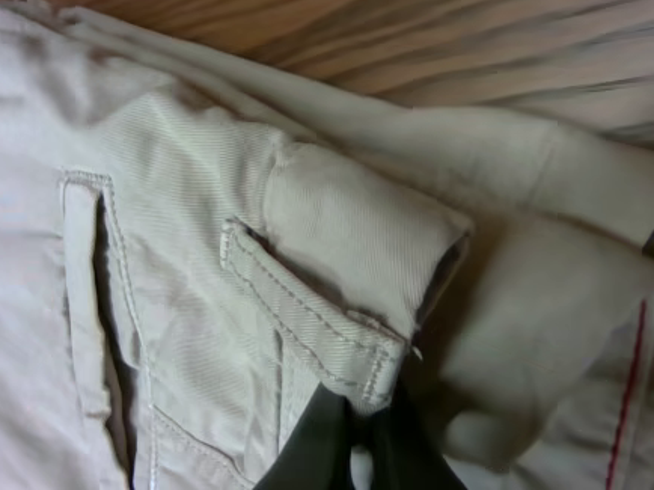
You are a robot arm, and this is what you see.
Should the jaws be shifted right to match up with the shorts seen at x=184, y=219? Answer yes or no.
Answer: No.
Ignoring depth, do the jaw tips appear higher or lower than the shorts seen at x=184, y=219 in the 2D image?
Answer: Lower.
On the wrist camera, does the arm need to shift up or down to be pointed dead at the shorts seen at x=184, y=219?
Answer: up
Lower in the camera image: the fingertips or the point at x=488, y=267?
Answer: The fingertips.
